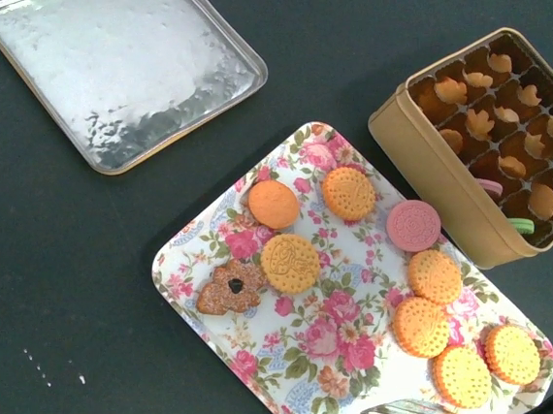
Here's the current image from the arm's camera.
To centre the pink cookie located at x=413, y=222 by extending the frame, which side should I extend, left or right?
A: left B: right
B: right
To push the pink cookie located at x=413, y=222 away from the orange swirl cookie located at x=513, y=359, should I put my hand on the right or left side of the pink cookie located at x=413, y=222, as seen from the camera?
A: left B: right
B: right
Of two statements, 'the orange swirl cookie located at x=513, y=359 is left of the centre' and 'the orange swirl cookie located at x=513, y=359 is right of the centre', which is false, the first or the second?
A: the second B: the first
B: the first
